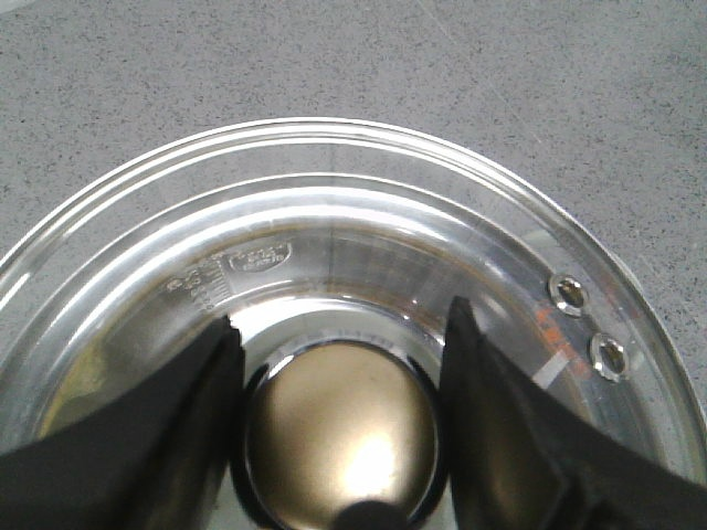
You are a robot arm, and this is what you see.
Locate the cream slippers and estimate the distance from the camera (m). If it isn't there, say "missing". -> missing
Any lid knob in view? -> yes
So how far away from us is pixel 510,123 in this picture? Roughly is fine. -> 0.43 m
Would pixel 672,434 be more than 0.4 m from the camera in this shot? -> no
